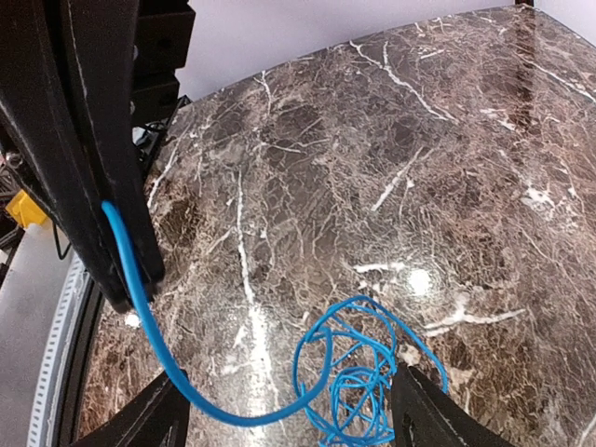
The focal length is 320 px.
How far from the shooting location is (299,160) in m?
0.336

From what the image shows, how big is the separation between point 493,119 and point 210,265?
31.5 centimetres

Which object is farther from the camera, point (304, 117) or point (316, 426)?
point (304, 117)

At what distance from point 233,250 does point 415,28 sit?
44.6cm

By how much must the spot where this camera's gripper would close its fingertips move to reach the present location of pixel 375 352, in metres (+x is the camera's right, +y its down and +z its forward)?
(0.057, 0.033, 0.100)

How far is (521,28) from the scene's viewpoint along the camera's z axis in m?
0.328

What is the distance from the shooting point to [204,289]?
28.6cm

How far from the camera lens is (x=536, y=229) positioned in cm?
18.8

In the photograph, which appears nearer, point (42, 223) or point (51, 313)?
point (51, 313)

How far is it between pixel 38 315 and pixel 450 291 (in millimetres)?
555

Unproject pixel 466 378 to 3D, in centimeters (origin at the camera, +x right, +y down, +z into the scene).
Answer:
(10.9, 9.5, 16.0)

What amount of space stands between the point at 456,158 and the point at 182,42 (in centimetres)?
24.4

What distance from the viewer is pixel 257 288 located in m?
0.264

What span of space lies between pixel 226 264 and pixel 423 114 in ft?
0.825

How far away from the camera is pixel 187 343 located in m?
0.258

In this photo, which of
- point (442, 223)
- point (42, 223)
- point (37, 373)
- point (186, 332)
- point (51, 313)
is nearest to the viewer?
point (442, 223)

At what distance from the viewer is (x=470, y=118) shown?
274 millimetres

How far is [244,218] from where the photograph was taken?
0.319m

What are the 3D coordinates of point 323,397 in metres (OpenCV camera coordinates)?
(0.023, 0.115, 0.190)

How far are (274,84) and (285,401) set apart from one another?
1.447ft

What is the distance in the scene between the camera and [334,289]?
235 mm

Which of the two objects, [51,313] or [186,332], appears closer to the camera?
[186,332]

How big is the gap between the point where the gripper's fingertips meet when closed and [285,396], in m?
0.126

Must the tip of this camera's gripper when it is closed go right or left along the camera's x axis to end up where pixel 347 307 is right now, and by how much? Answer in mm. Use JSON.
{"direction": "right", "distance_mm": 42}

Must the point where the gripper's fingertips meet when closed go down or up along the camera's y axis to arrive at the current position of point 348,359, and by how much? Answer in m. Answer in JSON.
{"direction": "down", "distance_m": 0.039}

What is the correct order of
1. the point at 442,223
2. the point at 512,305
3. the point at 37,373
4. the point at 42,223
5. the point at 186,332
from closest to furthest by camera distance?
the point at 512,305
the point at 442,223
the point at 186,332
the point at 37,373
the point at 42,223

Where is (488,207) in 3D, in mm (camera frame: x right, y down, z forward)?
(156, -13, 216)
